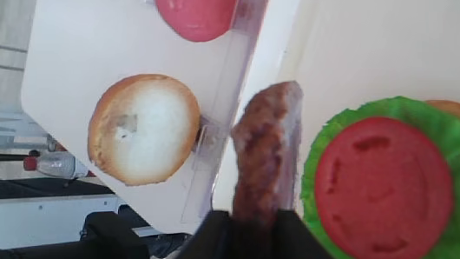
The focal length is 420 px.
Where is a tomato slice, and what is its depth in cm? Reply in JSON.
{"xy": [384, 191], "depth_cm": 23.6}
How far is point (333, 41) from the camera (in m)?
0.298
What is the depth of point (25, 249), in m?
0.433
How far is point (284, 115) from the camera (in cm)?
12.0
